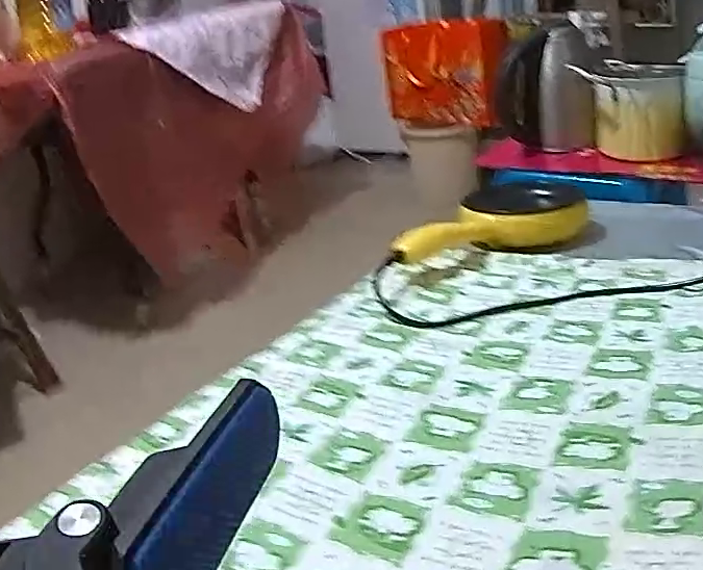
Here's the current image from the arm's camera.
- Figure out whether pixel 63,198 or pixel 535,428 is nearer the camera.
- Pixel 535,428
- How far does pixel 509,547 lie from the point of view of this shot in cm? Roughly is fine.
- 29 cm
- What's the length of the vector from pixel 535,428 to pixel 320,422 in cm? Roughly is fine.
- 14 cm
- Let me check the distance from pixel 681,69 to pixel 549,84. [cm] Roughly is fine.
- 23 cm
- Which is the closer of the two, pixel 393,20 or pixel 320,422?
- Pixel 320,422
